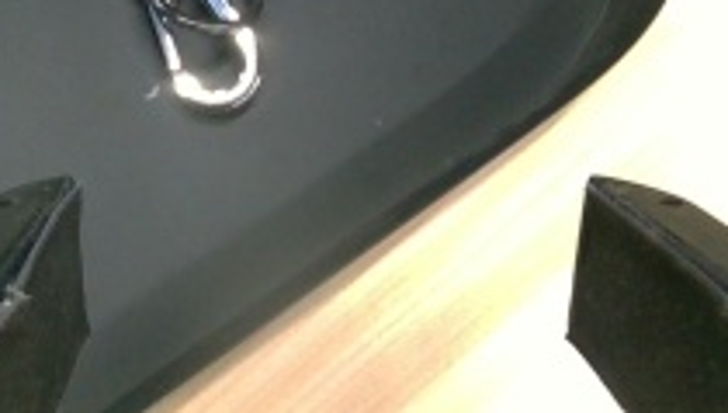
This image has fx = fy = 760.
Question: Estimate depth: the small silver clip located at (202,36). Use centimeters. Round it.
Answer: 19

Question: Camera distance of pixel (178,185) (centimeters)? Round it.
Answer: 18

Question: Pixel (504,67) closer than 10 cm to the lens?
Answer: No.

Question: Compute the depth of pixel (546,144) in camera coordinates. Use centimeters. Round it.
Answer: 22

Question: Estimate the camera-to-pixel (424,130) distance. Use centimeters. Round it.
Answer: 20

